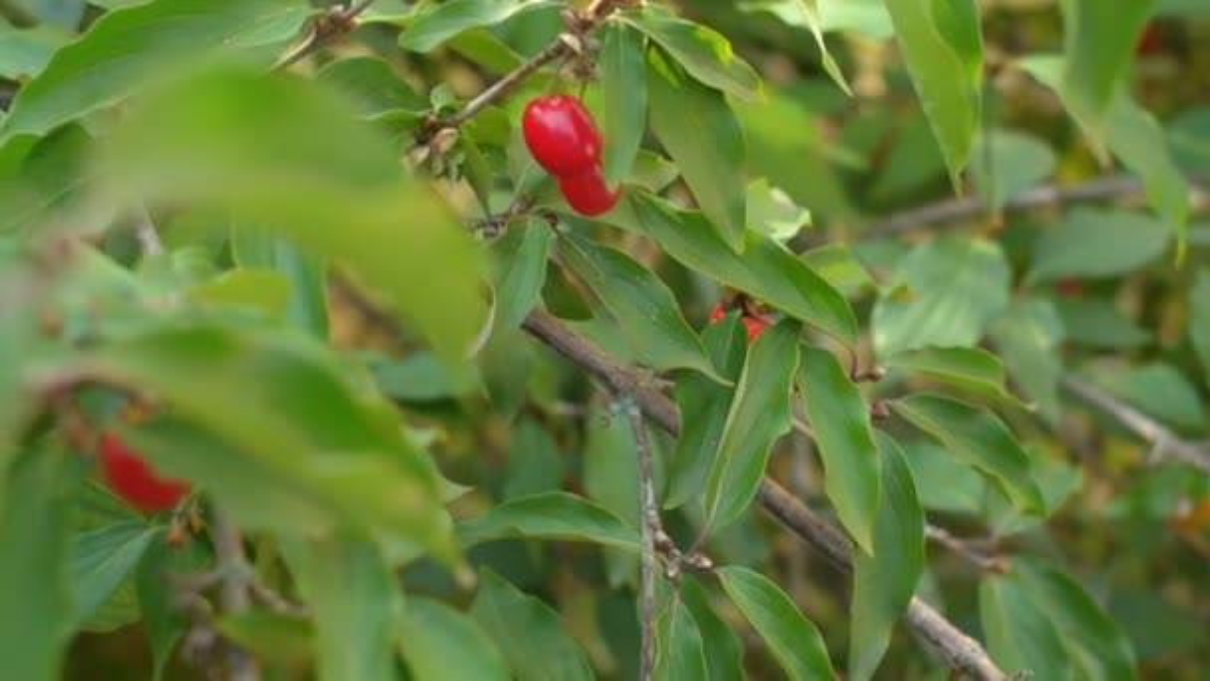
> How long is the cluster of red berry @ (570, 152) in reality?
approximately 1.0 inches
> Work out whether the blurred green leaf @ (303, 188) or the cornelian cherry fruit @ (138, 478) is the more distant one.
the cornelian cherry fruit
